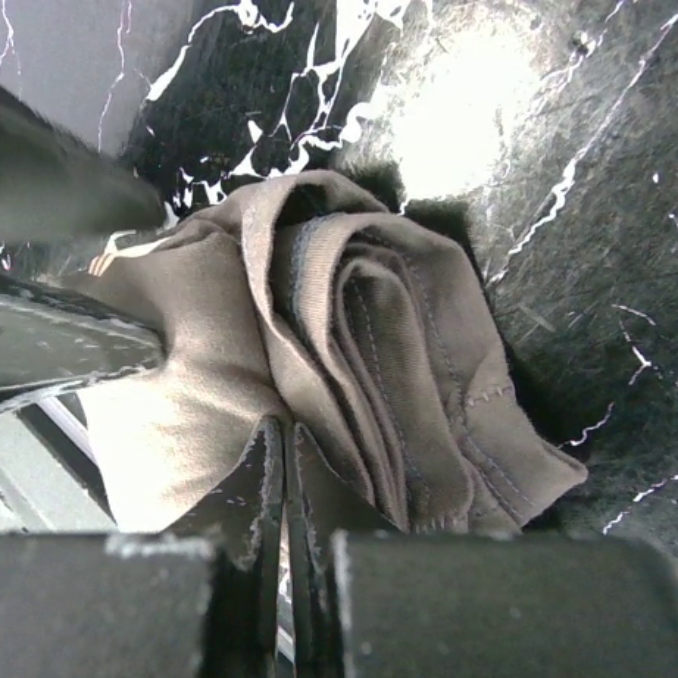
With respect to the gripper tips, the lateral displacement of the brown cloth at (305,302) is 0.4 cm right.
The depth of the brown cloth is 11.4 cm.
